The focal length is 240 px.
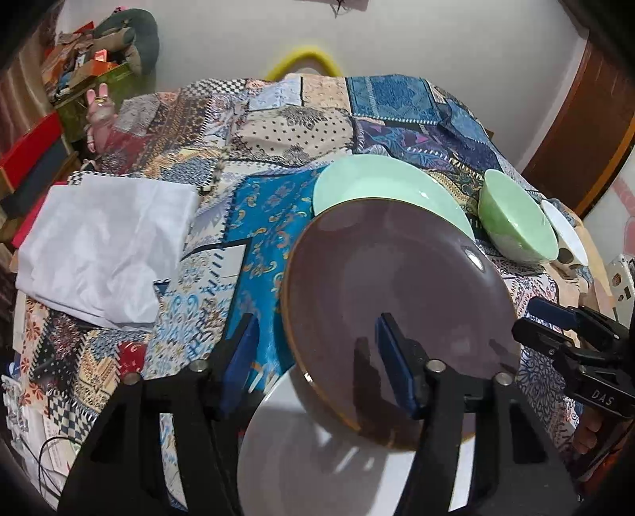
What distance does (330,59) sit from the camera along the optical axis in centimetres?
104.8

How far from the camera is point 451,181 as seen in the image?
28.7 centimetres

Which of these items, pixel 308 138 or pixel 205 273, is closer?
pixel 205 273

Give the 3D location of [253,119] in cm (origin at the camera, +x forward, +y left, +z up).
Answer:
(41.6, 12.8, 27.1)

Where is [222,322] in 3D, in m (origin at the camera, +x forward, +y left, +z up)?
(0.188, 0.080, -0.055)

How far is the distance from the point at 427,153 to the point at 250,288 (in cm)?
34.8

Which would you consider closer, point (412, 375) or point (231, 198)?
point (412, 375)

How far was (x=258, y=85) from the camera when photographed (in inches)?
24.66

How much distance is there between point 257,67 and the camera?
1042 millimetres

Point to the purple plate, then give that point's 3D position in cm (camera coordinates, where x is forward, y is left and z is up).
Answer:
[397, 294], at (16.2, -5.5, -2.6)

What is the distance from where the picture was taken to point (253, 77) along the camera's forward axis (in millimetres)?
1094

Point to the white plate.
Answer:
[317, 457]

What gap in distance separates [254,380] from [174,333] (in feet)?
0.40

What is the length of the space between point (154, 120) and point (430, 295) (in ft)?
2.61

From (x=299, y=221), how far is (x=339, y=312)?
95 millimetres

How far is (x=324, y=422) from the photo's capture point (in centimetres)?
11.7

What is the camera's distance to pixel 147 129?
50.9 cm

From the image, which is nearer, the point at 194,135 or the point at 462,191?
the point at 462,191

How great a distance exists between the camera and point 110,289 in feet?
0.95
